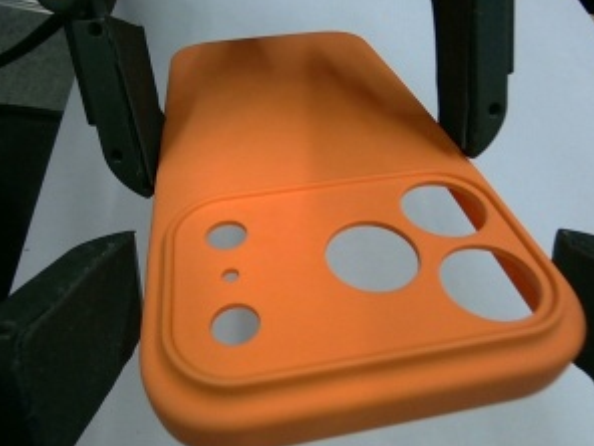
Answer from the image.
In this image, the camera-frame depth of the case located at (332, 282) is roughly seven centimetres.
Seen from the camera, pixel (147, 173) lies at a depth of nine centimetres.
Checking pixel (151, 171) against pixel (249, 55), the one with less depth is pixel (151, 171).
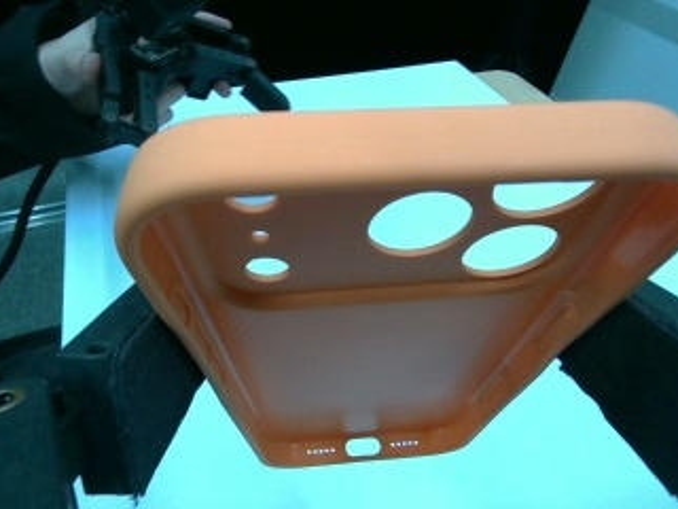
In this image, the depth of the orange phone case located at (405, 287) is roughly eight centimetres.
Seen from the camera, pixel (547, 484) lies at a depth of twenty-five centimetres.
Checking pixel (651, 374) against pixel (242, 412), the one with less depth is pixel (651, 374).
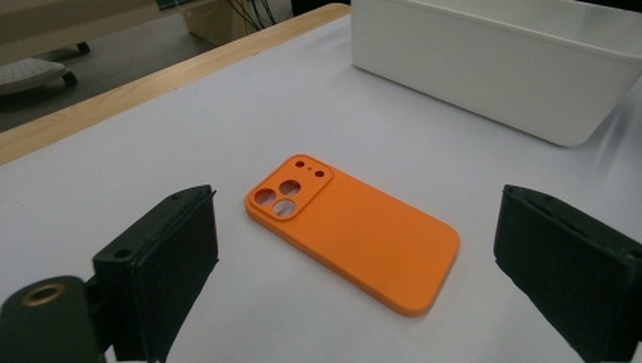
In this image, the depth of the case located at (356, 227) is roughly twenty-three centimetres.
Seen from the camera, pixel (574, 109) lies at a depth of twenty-seven centimetres.
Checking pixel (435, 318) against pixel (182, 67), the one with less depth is pixel (435, 318).
